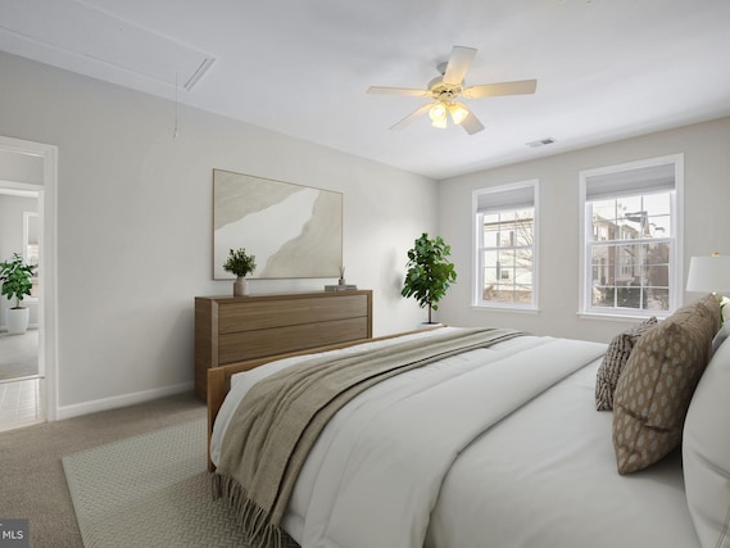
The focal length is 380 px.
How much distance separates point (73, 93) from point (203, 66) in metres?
1.04

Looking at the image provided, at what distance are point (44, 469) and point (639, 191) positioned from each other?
5.65 meters

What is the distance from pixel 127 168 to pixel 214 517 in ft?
8.98

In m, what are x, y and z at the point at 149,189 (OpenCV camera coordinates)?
(-1.86, -0.73, 3.20)

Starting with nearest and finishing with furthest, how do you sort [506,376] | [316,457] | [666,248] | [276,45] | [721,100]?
1. [316,457]
2. [506,376]
3. [276,45]
4. [721,100]
5. [666,248]

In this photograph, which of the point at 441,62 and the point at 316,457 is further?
the point at 441,62

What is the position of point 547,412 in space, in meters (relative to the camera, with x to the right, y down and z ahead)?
(0.67, 0.51, 1.42)

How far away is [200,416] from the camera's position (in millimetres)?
2881

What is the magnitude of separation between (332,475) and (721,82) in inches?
159

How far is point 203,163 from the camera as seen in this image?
3.52 metres

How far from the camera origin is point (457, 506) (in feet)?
3.32

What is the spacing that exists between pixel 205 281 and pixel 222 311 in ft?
1.93

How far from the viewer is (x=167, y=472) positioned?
209cm

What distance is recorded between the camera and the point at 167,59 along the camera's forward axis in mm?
2658

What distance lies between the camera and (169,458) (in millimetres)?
2245

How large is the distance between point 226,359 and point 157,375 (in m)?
0.68

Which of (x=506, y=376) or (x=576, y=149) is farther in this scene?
(x=576, y=149)

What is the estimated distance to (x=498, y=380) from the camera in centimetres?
165

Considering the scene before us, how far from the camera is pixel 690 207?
3915 mm

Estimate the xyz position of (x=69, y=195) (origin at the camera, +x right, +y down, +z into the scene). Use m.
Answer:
(-2.25, -0.60, 2.80)

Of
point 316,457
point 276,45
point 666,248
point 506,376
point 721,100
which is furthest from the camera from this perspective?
point 666,248

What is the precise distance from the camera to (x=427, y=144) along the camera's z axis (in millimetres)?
4435

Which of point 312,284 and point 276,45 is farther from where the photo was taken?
point 312,284
